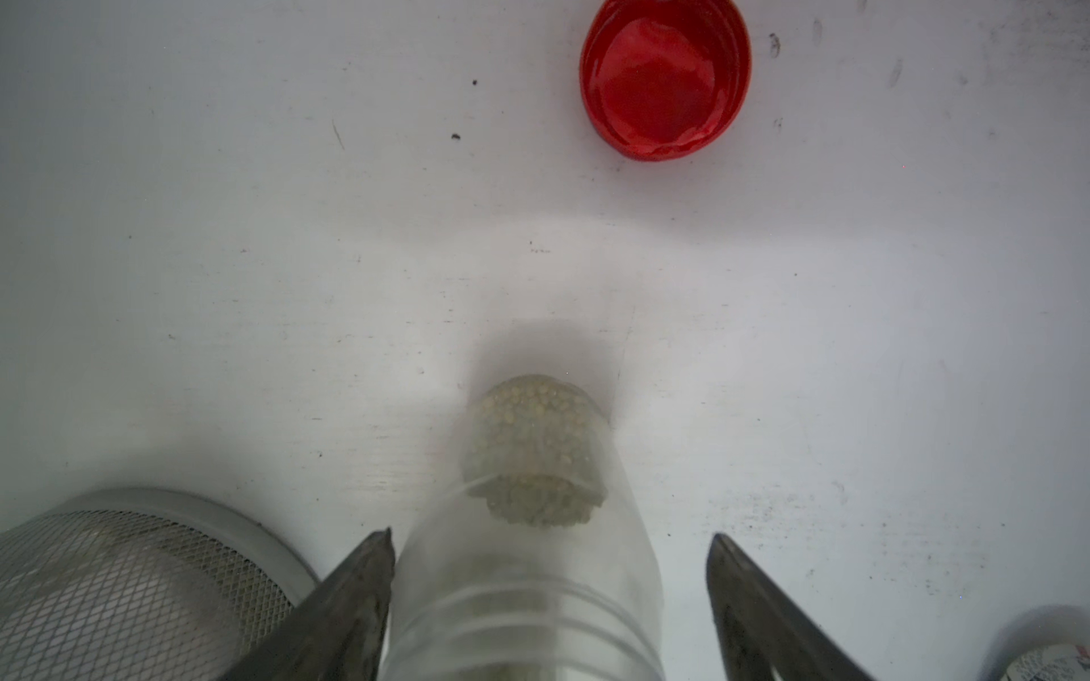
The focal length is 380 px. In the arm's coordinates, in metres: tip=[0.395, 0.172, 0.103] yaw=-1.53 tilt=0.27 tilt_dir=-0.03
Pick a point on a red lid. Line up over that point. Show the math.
Red lid: at (665, 76)
Spot straight below the gripper: (547, 408)
Offset right in the picture ≈ 0.049 m
Offset up in the picture ≈ 0.137 m
Picture right, in the arm's axes = (cos(yaw), sin(yaw)) = (cos(-1.53), sin(-1.53)) = (0.041, -0.999)
Picture up, in the arm's axes = (-sin(yaw), cos(yaw)) = (0.999, 0.041)
Move = offset right · picture right + offset up · picture up = 0.049 · (0.041, -0.999) + 0.137 · (0.999, 0.041) = (0.139, -0.043) m
New position = tip + move = (0.395, 0.172) + (0.139, -0.043) = (0.534, 0.129) m
Length of the move = √(0.139² + (-0.043)²) = 0.145 m
Lined up already (within 0.02 m)? 0.145 ≥ 0.02, so no
